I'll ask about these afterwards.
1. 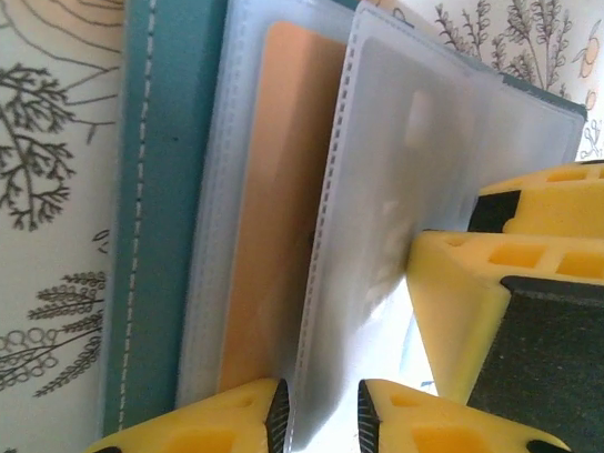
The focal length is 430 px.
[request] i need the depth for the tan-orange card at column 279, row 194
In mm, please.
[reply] approximately 81 millimetres
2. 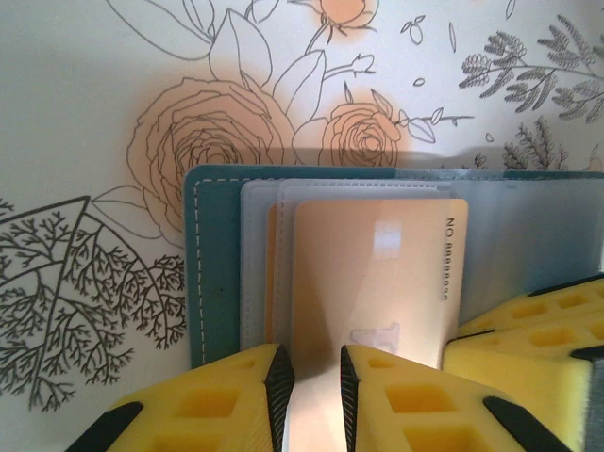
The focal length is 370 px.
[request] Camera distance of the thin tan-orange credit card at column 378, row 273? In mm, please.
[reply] approximately 98 millimetres
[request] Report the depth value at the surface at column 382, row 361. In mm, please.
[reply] approximately 79 millimetres
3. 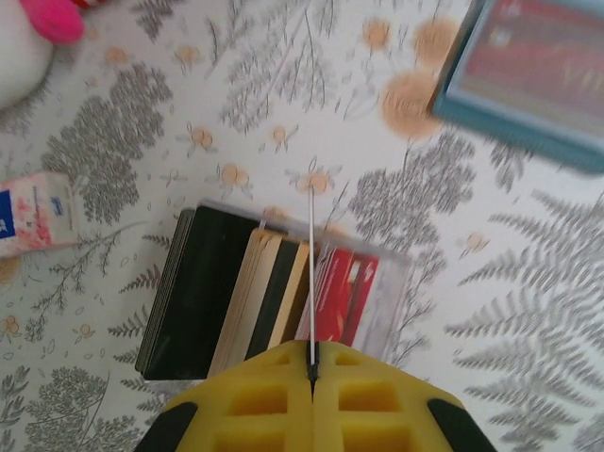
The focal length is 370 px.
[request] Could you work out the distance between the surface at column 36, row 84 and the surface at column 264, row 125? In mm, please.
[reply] approximately 168 millimetres
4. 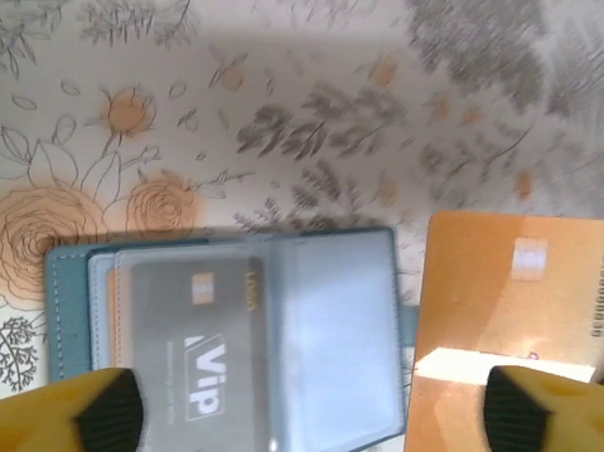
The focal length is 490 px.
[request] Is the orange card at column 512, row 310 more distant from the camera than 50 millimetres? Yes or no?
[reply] yes
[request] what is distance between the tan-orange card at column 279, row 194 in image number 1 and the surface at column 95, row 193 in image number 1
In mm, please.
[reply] approximately 31 millimetres
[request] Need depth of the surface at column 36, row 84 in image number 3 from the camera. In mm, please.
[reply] approximately 260 millimetres
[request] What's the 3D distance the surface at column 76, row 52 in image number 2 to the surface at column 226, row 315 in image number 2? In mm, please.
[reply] approximately 66 millimetres
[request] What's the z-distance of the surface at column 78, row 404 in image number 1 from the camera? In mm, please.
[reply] approximately 79 millimetres
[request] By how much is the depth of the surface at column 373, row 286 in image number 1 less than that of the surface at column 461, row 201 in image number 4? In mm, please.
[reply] 188 millimetres
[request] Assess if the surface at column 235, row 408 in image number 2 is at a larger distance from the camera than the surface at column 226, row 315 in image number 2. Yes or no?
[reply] no
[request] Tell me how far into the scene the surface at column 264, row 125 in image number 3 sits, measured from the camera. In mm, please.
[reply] approximately 248 millimetres
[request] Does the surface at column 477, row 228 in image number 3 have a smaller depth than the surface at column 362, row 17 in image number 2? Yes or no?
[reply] no
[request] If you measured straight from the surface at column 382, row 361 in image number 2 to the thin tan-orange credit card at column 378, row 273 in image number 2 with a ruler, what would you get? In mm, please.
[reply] approximately 25 millimetres
